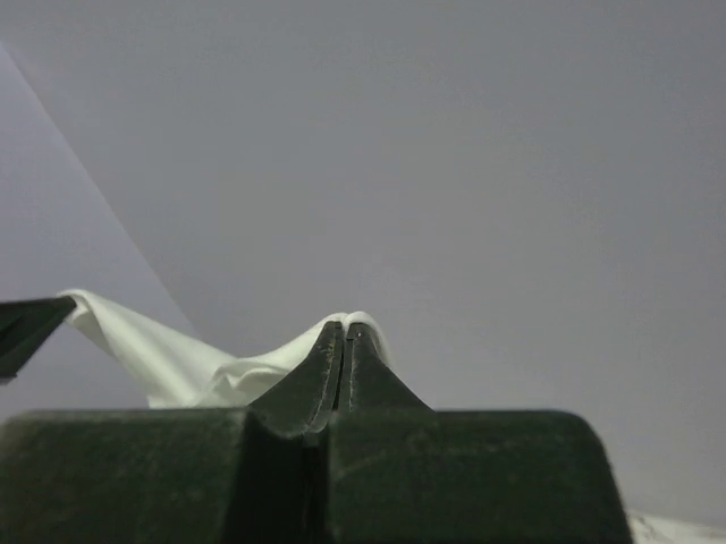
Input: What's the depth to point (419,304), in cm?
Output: 60
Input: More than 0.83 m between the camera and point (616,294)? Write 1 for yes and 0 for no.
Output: 0
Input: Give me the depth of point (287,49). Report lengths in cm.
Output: 49
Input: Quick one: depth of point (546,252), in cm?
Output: 48
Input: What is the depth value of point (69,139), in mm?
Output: 781
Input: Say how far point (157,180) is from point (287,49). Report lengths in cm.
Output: 36
